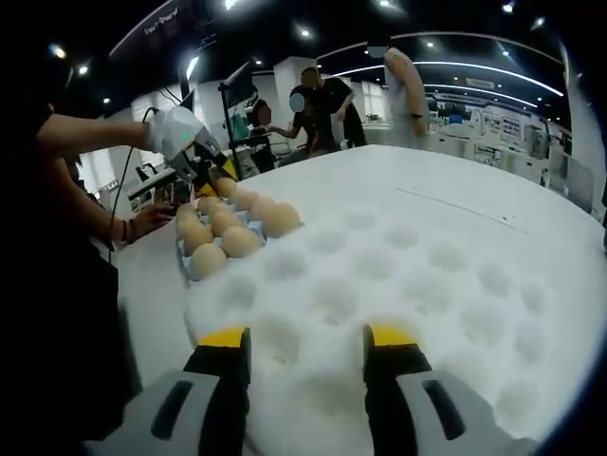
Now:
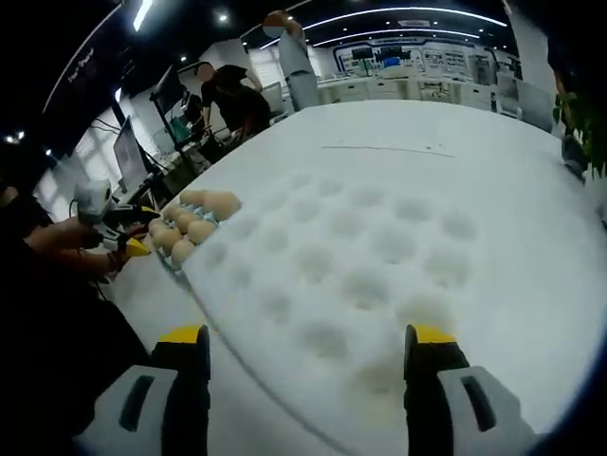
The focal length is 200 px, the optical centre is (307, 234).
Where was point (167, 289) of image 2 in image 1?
[173, 292]
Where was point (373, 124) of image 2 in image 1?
[445, 179]
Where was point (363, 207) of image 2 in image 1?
[461, 275]
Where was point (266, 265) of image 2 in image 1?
[333, 326]
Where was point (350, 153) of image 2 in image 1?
[426, 203]
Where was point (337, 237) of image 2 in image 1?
[434, 310]
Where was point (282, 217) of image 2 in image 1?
[359, 259]
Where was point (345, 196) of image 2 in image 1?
[439, 255]
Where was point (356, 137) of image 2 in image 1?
[430, 187]
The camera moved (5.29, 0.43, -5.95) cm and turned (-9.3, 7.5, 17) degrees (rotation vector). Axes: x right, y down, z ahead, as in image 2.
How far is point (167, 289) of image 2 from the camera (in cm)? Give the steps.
In image 1: (173, 292)
Lens distortion: too large to triangulate
Depth ≈ 25.0 cm
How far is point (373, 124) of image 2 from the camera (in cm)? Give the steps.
In image 1: (445, 179)
Lens distortion: too large to triangulate
Depth ≈ 48.0 cm
